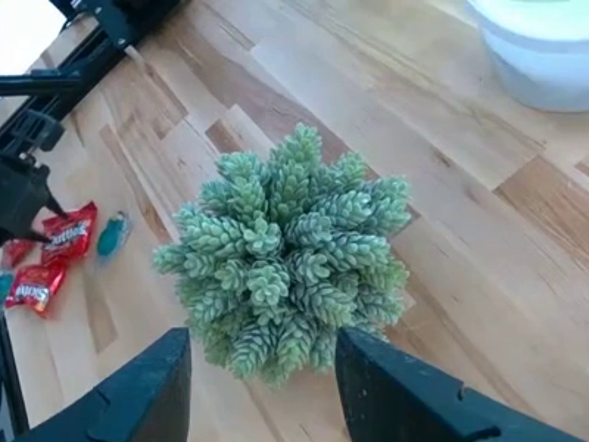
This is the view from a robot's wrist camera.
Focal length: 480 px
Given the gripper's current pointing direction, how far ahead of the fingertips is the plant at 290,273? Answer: 13.8 cm
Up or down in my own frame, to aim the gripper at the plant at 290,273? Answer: down
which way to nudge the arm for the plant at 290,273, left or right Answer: right
